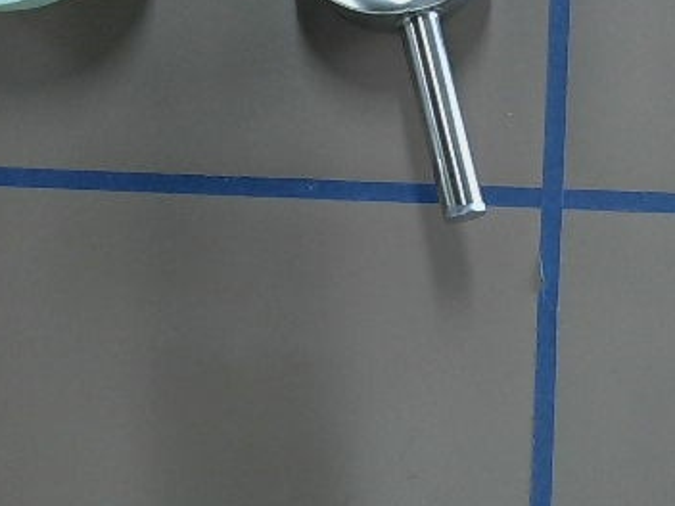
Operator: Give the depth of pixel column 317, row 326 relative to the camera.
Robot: 43.7cm from the camera.
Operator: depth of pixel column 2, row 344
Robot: Depth: 44.8cm.
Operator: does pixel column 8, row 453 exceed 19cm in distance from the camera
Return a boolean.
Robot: True
